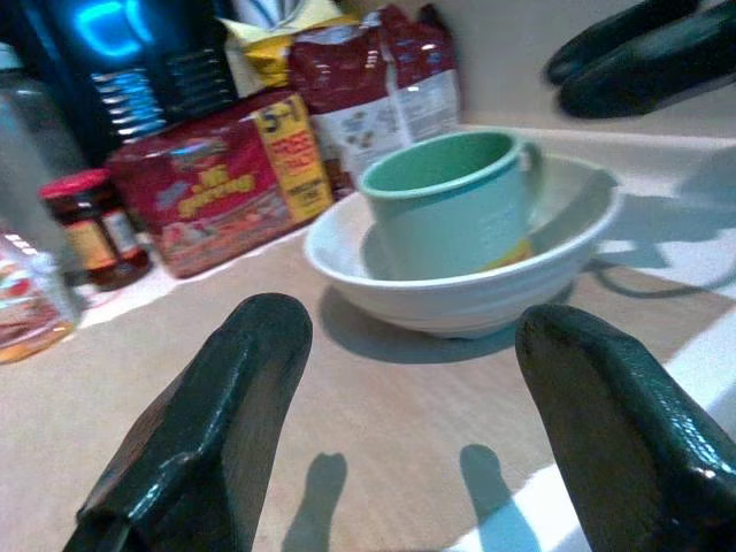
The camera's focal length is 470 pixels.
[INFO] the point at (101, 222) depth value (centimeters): 41.7
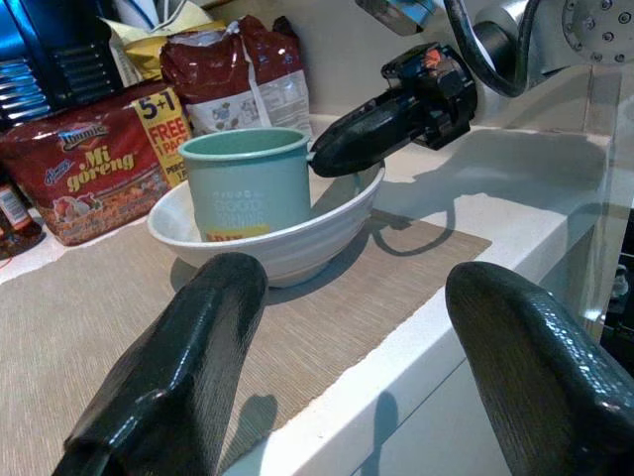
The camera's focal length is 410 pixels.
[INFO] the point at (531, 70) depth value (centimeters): 24.6
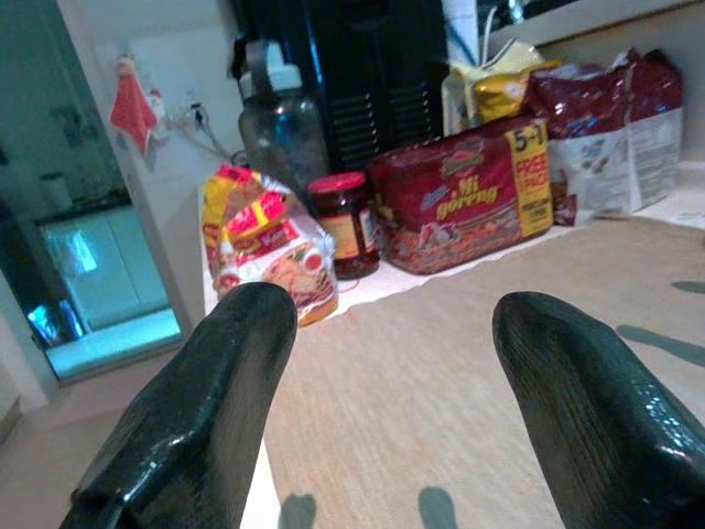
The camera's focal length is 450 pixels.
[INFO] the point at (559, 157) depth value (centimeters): 46.7
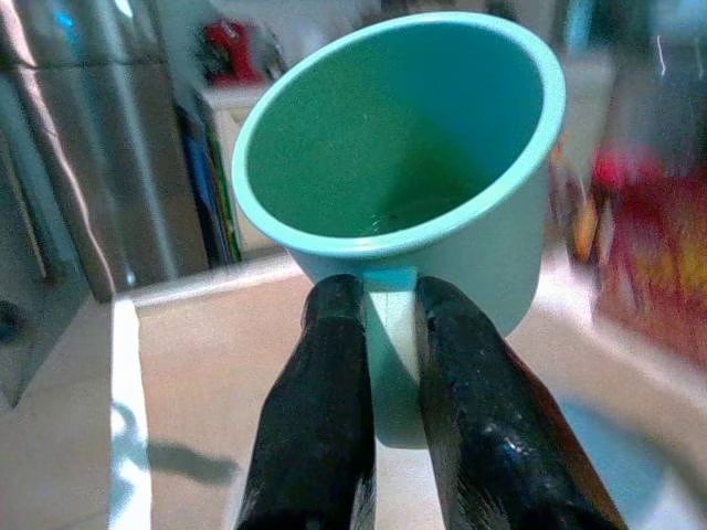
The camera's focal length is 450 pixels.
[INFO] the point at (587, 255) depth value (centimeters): 40.0
